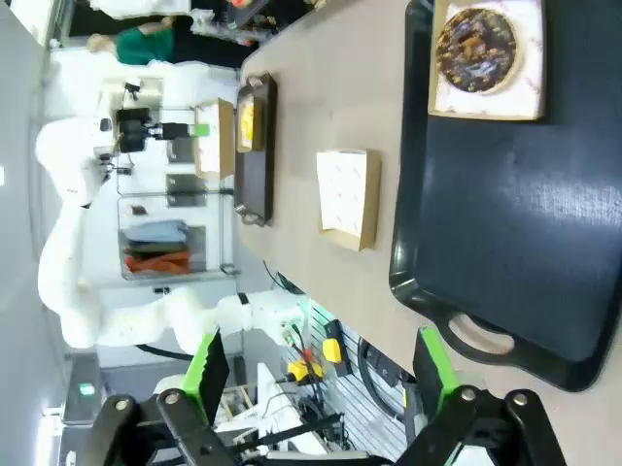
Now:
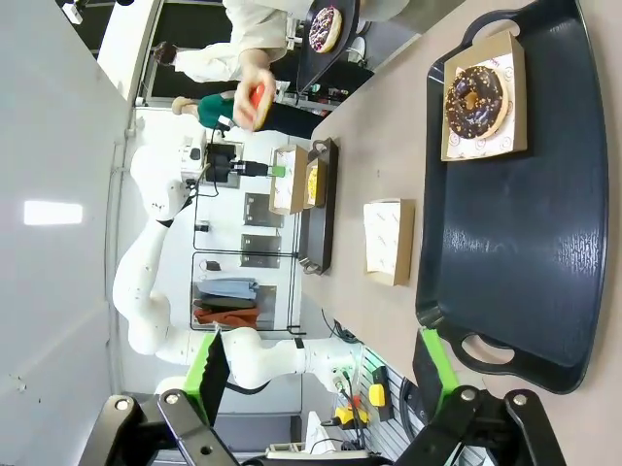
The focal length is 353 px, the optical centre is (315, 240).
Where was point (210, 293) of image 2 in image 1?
[139, 240]
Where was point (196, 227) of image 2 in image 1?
[119, 171]
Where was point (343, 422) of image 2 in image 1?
[298, 379]
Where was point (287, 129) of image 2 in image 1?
[211, 62]
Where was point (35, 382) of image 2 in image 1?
out of view
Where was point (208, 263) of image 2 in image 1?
[134, 208]
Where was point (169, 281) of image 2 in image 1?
[96, 231]
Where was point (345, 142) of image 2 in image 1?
[287, 79]
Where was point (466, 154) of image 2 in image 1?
[457, 109]
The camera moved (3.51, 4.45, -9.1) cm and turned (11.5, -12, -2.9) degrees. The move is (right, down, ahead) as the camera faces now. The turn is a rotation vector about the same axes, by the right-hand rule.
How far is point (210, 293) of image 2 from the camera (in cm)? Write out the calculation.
Match in image 1: (139, 240)
Lens distortion: too large to triangulate
Depth by eye ~ 406.6 cm
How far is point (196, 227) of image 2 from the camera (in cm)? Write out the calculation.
Match in image 1: (119, 171)
Lens distortion: too large to triangulate
Depth by eye ~ 411.5 cm
